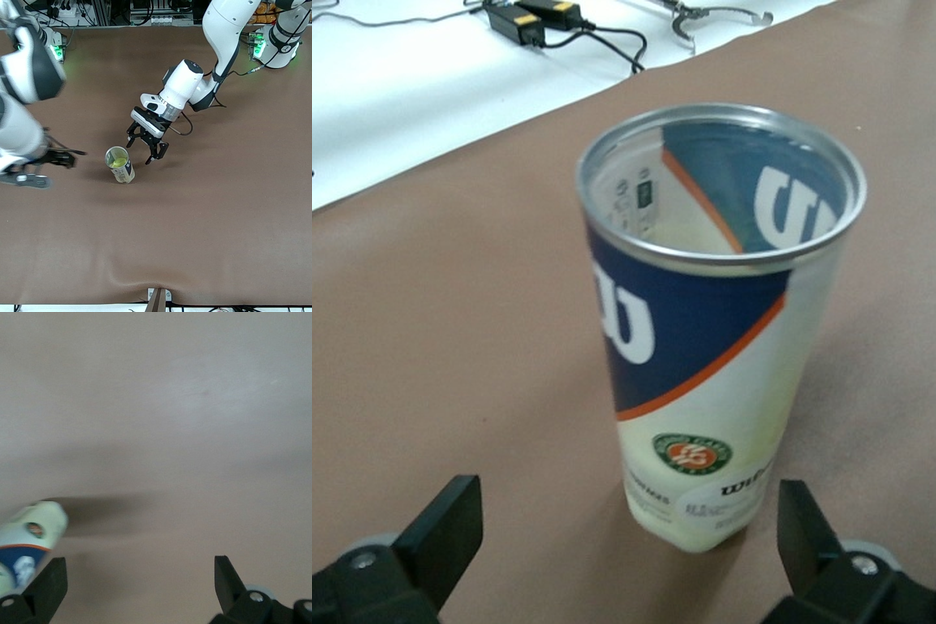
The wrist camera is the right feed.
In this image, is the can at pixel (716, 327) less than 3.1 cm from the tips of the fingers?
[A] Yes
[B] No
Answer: [B]
